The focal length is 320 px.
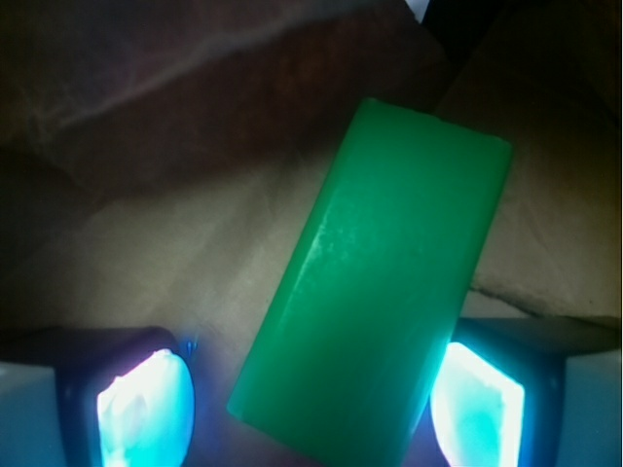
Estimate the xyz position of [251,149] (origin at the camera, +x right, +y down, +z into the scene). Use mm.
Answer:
(-14, -27, 98)

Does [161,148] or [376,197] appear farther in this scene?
[161,148]

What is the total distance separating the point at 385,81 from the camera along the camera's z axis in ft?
0.315

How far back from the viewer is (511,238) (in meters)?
0.082

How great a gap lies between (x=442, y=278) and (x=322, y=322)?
26 millimetres

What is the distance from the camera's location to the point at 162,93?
0.344ft

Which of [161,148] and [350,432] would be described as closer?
[350,432]

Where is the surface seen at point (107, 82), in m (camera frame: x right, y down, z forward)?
(-0.067, -0.055, 0.108)

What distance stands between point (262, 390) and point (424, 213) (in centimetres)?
5.1

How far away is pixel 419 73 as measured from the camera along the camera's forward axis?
95 millimetres

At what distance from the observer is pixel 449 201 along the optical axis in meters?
0.067

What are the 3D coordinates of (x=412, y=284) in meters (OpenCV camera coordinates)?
(0.024, 0.010, 0.066)

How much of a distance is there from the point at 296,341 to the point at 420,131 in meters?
0.053

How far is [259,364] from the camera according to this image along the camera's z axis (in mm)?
68

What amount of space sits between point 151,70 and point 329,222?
87 mm

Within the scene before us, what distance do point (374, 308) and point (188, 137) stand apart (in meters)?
0.077

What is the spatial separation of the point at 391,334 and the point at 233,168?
0.213 ft

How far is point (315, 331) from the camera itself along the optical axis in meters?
0.067

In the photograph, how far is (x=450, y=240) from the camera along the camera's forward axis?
66 millimetres

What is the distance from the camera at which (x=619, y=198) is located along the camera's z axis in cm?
8.0
